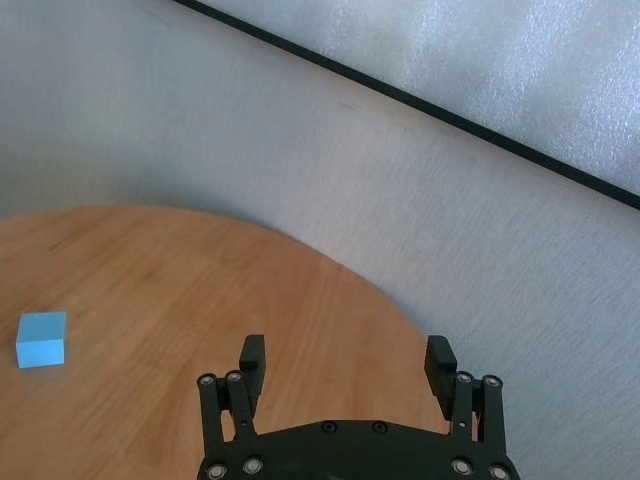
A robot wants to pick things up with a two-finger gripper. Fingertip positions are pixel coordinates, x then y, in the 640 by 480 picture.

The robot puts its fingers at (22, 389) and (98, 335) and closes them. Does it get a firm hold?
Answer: No

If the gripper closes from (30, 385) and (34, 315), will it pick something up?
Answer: Yes

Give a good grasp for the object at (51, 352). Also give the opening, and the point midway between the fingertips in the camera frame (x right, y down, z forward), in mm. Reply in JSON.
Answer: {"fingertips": [[3, 350], [83, 342]], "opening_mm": 54, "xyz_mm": [-225, 85, 319]}

